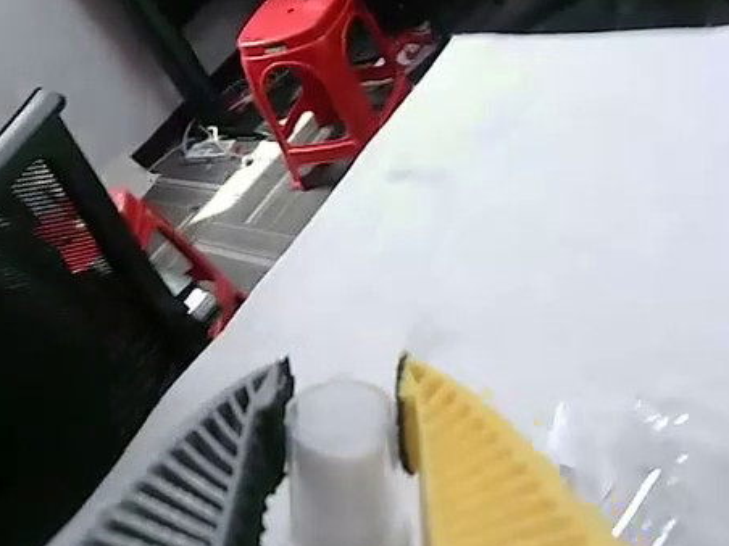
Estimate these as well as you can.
Query: Please give distance of the red stool seen at [323, 42] from the surface at [547, 372]. Tell me briefly.
Result: Somewhere around 1.54 m.
Query: How far is the red stool seen at [323, 42] from me, looking through this camera? Tell me briefly.
Result: It's about 1.84 m away.
Query: At what distance from the camera does the surface at [81, 7] appear? Tell me briefly.
Result: Depth: 2.38 m.
Query: Of the surface at [192, 538] and the surface at [5, 198], is the latter farther from the camera? (Y/N)
Result: Y.
Query: Which is the far one, the surface at [547, 372] or the surface at [573, 107]? Tell me briefly.
Result: The more distant is the surface at [573, 107].
Query: Depth to the surface at [102, 68], please. Tell me briefly.
Result: Its depth is about 2.47 m.
